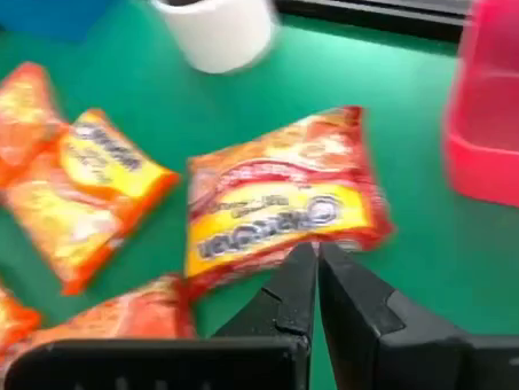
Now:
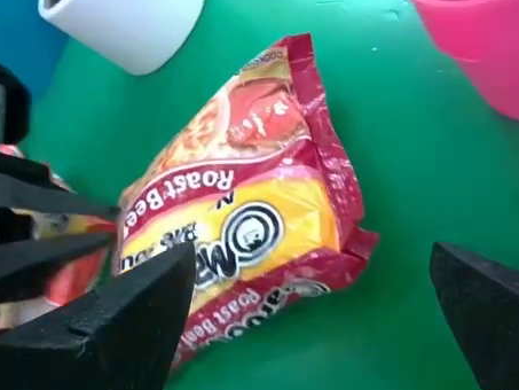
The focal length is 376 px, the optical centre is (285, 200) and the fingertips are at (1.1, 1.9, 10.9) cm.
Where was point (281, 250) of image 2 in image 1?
[341, 222]
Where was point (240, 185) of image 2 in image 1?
[313, 181]
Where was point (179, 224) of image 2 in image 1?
[270, 193]
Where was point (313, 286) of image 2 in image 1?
[353, 244]
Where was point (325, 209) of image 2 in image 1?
[369, 208]
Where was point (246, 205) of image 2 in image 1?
[322, 194]
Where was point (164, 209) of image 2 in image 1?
[254, 180]
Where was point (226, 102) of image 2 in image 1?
[305, 129]
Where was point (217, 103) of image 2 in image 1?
[299, 128]
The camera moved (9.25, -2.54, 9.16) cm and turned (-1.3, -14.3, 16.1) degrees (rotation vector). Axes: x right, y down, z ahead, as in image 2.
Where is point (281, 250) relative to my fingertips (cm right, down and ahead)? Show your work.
Match in image 1: (341, 222)
Lens distortion: small
Without the rotation = (341, 222) rotated by (1.3, 14.3, -16.1) degrees = (445, 183)
Parallax in x = 445 - 281 = 164 px
Pixels from centre = 445 - 285 = 160 px
Depth = (focal length * move right - pixels from centre * move ahead) / parallax = (376 * 9.25 - 160 * 9.16) / 164 = (3478 - 1465.6) / 164 = 2012.4 / 164 = 12.3 cm
Right of the camera = (x - centre x) * depth / focal length = (281 - 285) * 12.3 / 376 = -0.1 cm
Down from the camera = (y - centre y) * depth / focal length = (250 - 200) * 12.3 / 376 = 1.6 cm
Offset = (right, down, depth) - fingertips = (-0.1, 1.6, 12.3) - (1.1, 1.9, 10.9) = (-1.2, -0.3, 1.4) cm
Would closing now pinch that exact spot? maybe
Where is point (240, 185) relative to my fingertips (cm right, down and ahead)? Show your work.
Match in image 1: (313, 181)
Lens distortion: small
Without the rotation = (313, 181) rotated by (1.3, 14.3, -16.1) degrees = (402, 150)
Parallax in x = 402 - 240 = 162 px
Pixels from centre = 402 - 285 = 117 px
Depth = (focal length * move right - pixels from centre * move ahead) / parallax = (376 * 9.25 - 117 * 9.16) / 162 = (3478 - 1071.72) / 162 = 2406.28 / 162 = 14.9 cm
Right of the camera = (x - centre x) * depth / focal length = (240 - 285) * 14.9 / 376 = -1.8 cm
Down from the camera = (y - centre y) * depth / focal length = (185 - 200) * 14.9 / 376 = -0.6 cm
Offset = (right, down, depth) - fingertips = (-1.8, -0.6, 14.9) - (1.1, 1.9, 10.9) = (-2.9, -2.5, 4.0) cm
Would closing now pinch that exact spot? no
